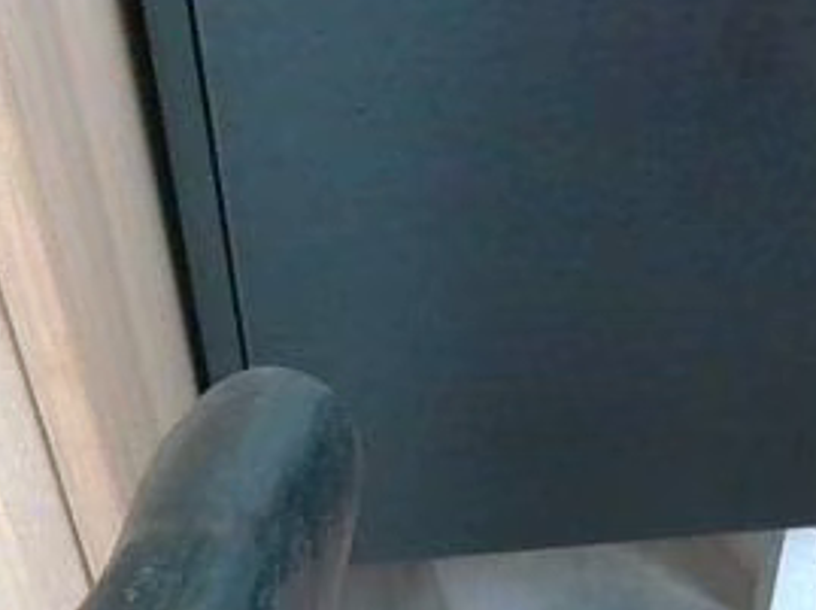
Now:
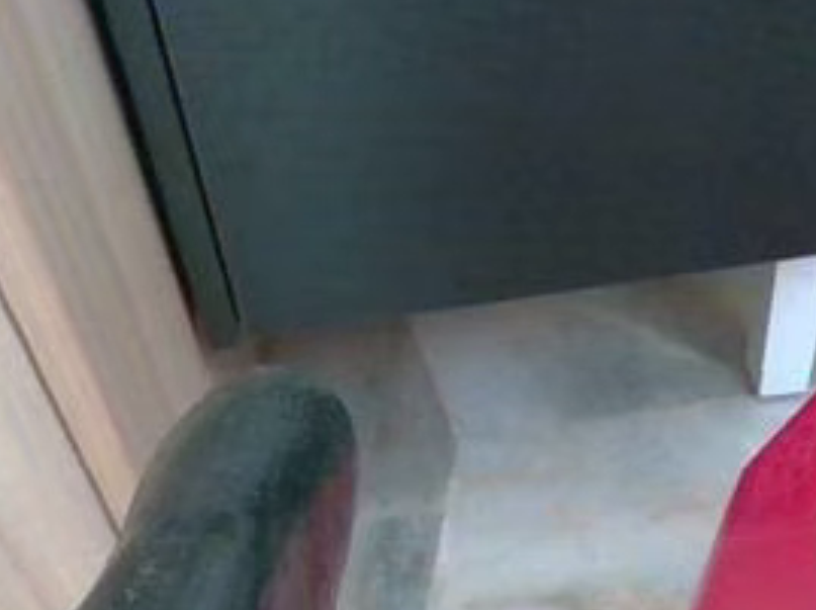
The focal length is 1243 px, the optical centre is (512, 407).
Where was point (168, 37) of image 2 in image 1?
[241, 300]
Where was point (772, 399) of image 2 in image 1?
out of view
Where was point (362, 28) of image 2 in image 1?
[418, 303]
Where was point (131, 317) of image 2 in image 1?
hidden
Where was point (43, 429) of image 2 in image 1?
out of view
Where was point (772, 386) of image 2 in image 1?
out of view
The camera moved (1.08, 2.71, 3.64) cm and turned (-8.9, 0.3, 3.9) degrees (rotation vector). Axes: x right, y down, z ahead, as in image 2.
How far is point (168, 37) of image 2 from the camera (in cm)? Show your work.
Same point in image 1: (241, 300)
Lens distortion: small
Corrected for the turn = (241, 300) rotated by (8.9, -0.3, -3.9) degrees = (214, 121)
Disparity in y = 121 - 37 = 84 px
Pixels from centre = 121 - 407 = -286 px
Depth = (focal length * move down - pixels from centre * move ahead) / disparity = (1243 * 2.71 - (-286) * 3.64) / 84 = (3368.53 - (-1041.04)) / 84 = 4409.57 / 84 = 52.5 cm
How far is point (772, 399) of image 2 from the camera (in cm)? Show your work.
Same point in image 1: out of view, so can't triangulate
Estimated depth ≈ 92.4 cm
